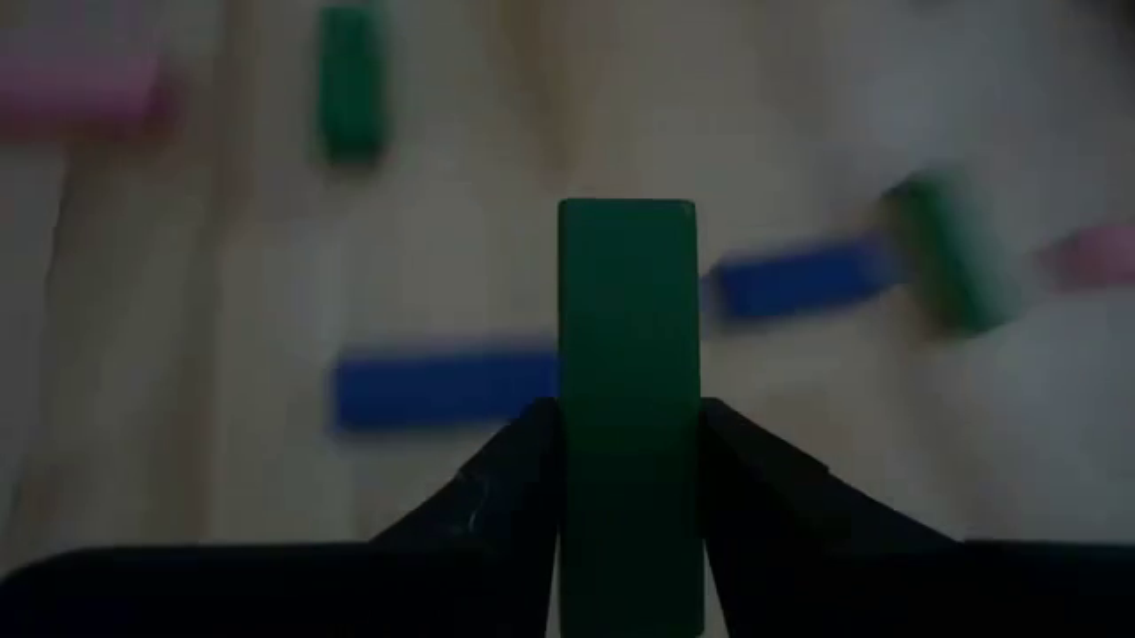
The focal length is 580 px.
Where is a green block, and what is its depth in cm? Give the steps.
Location: (632, 591)
Endpoints: (565, 419), (698, 418)
Apparent span = sqrt((698 - 565)^2 + (419 - 418)^2) = 133 px
Physical span ≈ 2.1 cm
Depth = focal length * physical span / apparent span = 580 * 2.1 / 133 = 9.2 cm
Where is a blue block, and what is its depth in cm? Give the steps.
Location: (396, 392)
Endpoints: (444, 354), (446, 422)
Apparent span = sqrt((446 - 444)^2 + (422 - 354)^2) = 68 px
Physical span ≈ 2.2 cm
Depth = focal length * physical span / apparent span = 580 * 2.2 / 68 = 18.8 cm
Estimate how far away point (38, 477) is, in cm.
16.9
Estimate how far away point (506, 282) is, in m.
0.224
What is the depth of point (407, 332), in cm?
20.9
